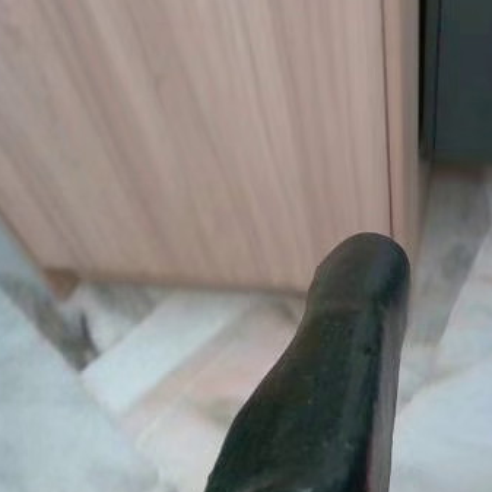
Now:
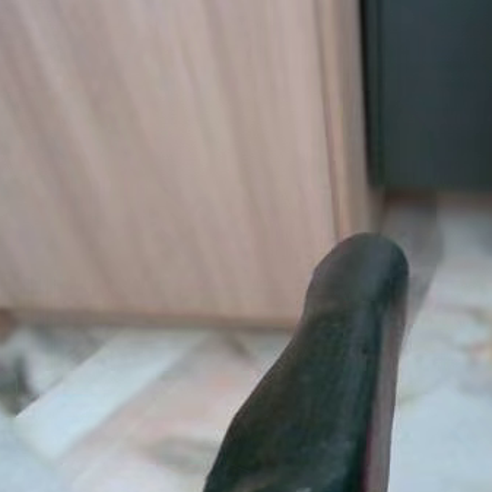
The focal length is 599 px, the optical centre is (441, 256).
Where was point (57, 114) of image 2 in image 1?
[118, 91]
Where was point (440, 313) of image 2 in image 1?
[484, 285]
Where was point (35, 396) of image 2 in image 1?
[98, 353]
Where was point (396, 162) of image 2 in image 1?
[449, 137]
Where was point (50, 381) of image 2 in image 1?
[111, 339]
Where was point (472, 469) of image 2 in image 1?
out of view
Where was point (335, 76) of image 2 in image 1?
[395, 61]
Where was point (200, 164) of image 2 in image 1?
[257, 142]
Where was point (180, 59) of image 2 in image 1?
[240, 40]
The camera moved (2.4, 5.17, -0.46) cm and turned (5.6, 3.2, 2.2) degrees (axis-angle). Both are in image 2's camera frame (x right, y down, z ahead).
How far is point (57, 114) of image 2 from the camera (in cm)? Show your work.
Same point in image 1: (118, 91)
Lens distortion: small
Without the rotation = (118, 91) rotated by (-5.6, -3.2, -2.2) degrees = (76, 161)
Shift in y = 161 - 114 = 47 px
Pixels from centre = 161 - 256 = -95 px
Depth = (focal length × move down - pixels from centre × move ahead) / shift = (599 × 5.17 - (-95) × (-0.46)) / 47 = (3096.83 - 43.7) / 47 = 3053.13 / 47 = 65.0 cm
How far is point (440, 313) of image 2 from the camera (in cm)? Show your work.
Same point in image 1: (484, 285)
Lens distortion: small
Without the rotation = (484, 285) rotated by (-5.6, -3.2, -2.2) degrees = (453, 343)
Shift in y = 343 - 313 = 30 px
Pixels from centre = 343 - 256 = 87 px
Depth = (focal length × move down - pixels from centre × move ahead) / shift = (599 × 5.17 - 87 × (-0.46)) / 30 = (3096.83 - (-40.02)) / 30 = 3136.85 / 30 = 104.6 cm
